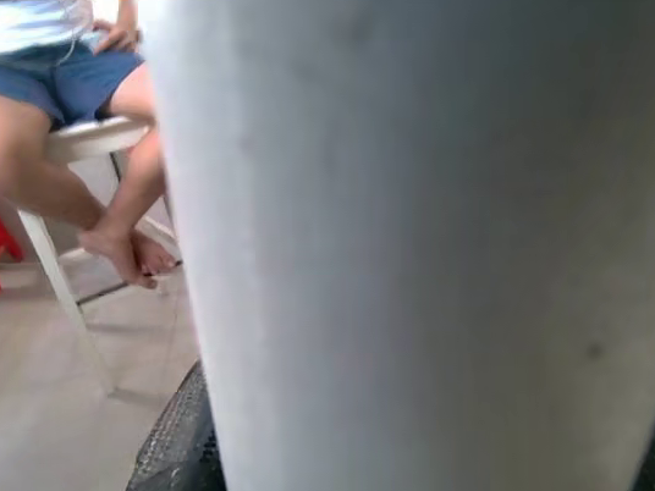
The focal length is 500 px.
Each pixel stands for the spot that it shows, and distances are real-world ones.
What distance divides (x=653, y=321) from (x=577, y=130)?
0.024 m

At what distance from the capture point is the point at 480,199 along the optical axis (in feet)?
0.147

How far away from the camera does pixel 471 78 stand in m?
0.041

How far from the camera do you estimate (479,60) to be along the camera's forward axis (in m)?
0.041

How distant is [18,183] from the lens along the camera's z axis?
1011 mm

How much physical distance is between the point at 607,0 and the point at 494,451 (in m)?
0.046

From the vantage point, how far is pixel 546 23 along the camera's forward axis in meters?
0.039

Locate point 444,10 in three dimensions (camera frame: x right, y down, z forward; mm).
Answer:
(9, -19, 40)

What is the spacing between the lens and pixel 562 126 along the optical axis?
42mm

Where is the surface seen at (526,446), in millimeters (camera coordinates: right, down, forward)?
(23, 23, 55)

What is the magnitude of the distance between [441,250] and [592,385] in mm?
24

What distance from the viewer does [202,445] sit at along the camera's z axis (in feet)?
0.208

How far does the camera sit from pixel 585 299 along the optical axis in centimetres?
4.9

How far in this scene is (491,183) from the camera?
0.044 meters

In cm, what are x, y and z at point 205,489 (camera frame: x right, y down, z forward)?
(-1.5, 3.0, 6.0)

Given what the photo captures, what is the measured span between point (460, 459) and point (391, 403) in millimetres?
11

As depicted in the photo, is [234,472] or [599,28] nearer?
[599,28]

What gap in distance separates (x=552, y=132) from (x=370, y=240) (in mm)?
19
